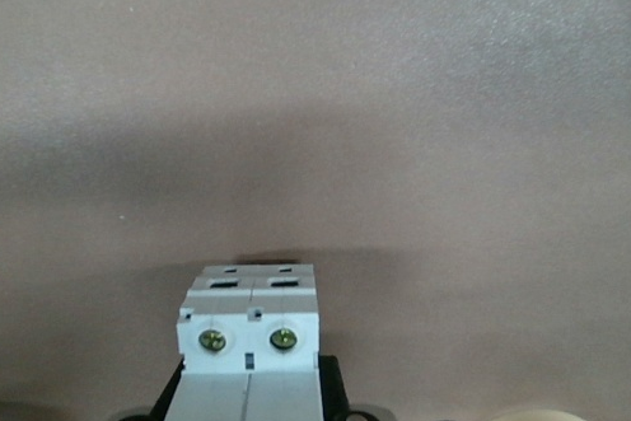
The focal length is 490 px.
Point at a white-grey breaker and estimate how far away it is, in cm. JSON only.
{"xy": [248, 373], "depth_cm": 13.5}
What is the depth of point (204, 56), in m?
0.163
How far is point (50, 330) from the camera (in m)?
0.189
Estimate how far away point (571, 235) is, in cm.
16.7
